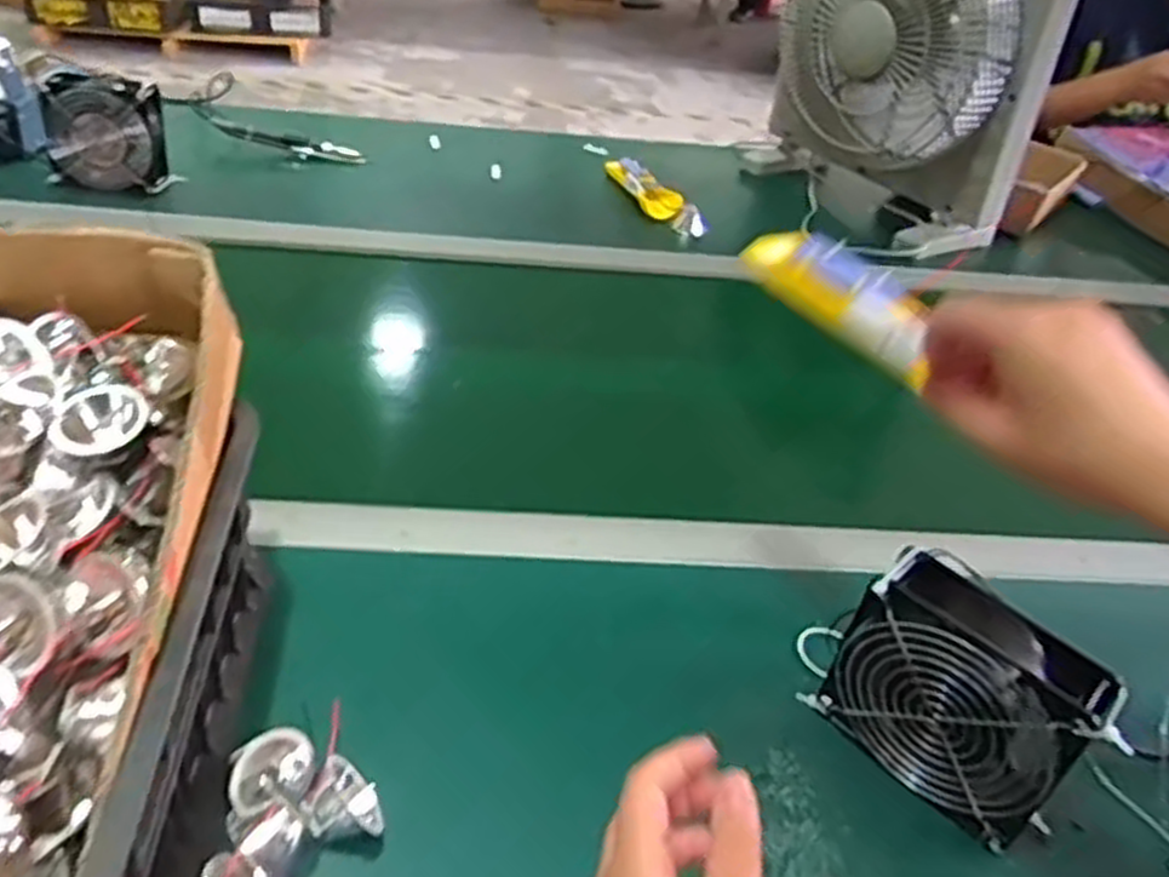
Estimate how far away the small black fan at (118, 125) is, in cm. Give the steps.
Edge pixels: (47, 133), (166, 133)
Physical size ≈ 13.1 cm
Size in pixels = 166 - 47 = 119 px
Focal length ≈ 930 px
Distance from the camera = focal length · physical size / size in pixels = 930 · 13.1 / 119 = 102.4 cm
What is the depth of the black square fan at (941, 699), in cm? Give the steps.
Edge pixels: (805, 628), (1045, 803)
Physical size ≈ 16.5 cm
Size in pixels = √((1045 - 805)² + (803 - 628)²) = 297 px
Distance from the camera = focal length · physical size / size in pixels = 930 · 16.5 / 297 = 51.7 cm
